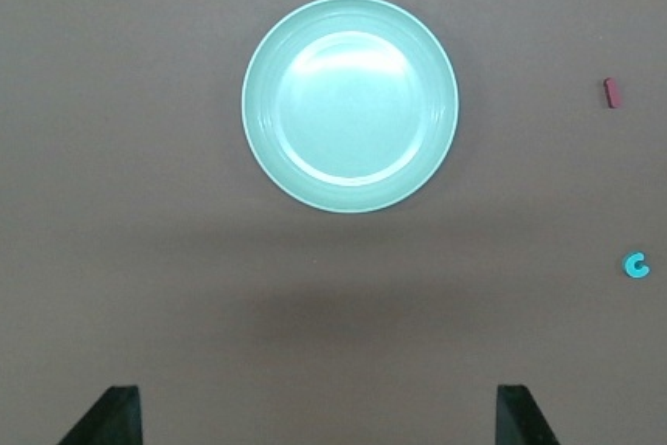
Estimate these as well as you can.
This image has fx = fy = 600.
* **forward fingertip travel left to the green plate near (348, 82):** 0.41 metres.
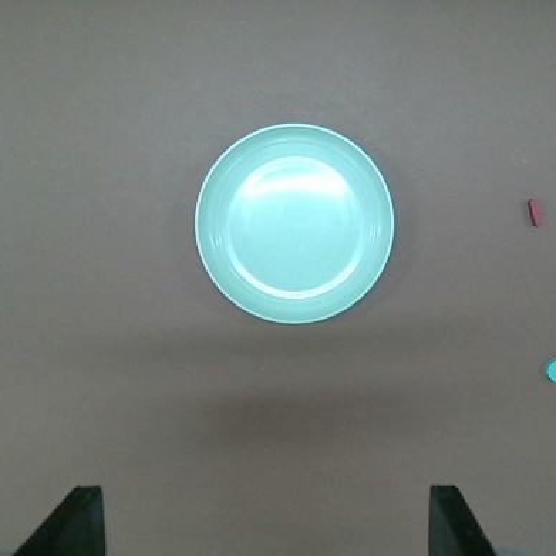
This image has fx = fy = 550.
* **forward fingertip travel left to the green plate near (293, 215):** 0.41 metres.
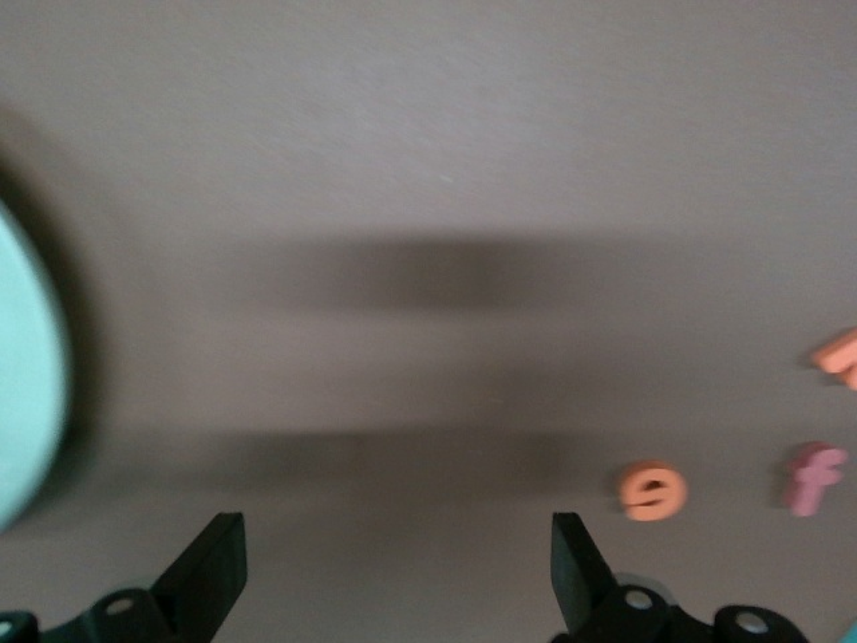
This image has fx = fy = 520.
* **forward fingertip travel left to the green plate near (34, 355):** 0.04 metres.
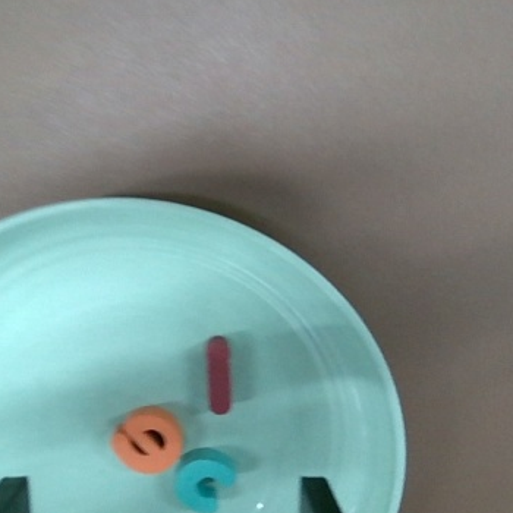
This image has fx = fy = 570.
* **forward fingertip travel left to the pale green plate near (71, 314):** 0.05 metres.
